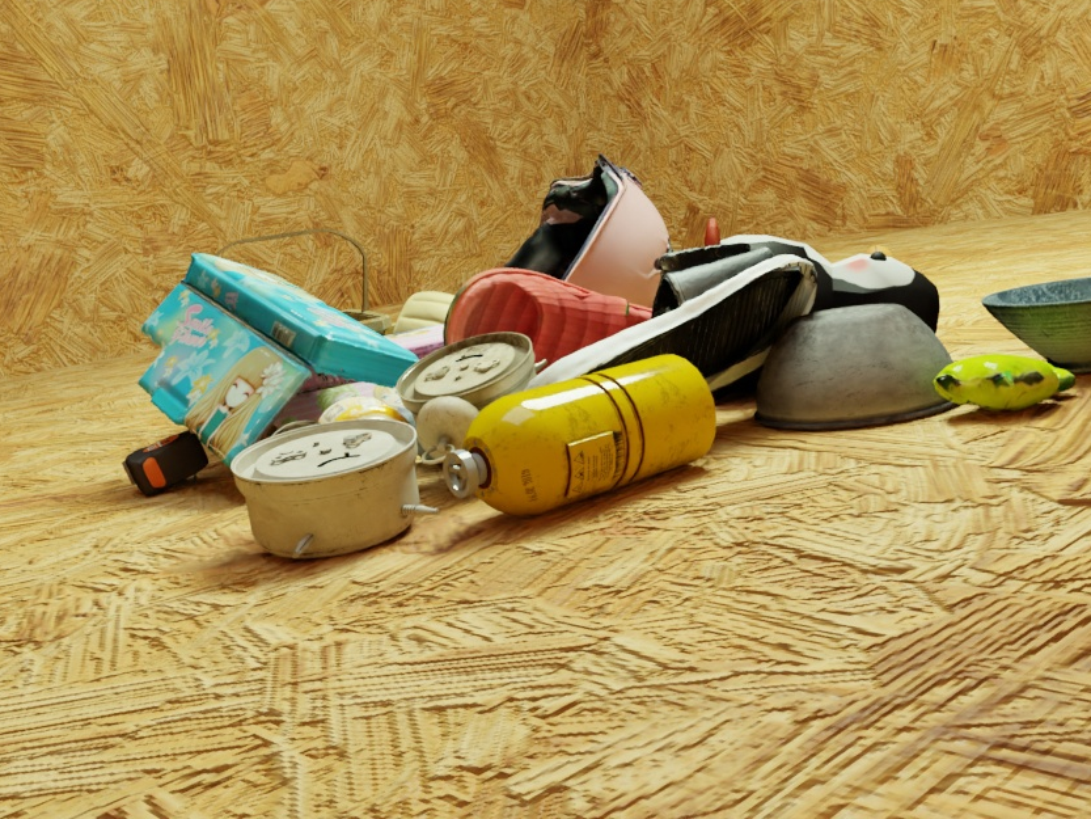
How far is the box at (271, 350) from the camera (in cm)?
92.9
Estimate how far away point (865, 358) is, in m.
0.802
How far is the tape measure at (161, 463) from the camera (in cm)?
94.1
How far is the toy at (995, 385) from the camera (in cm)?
76.8
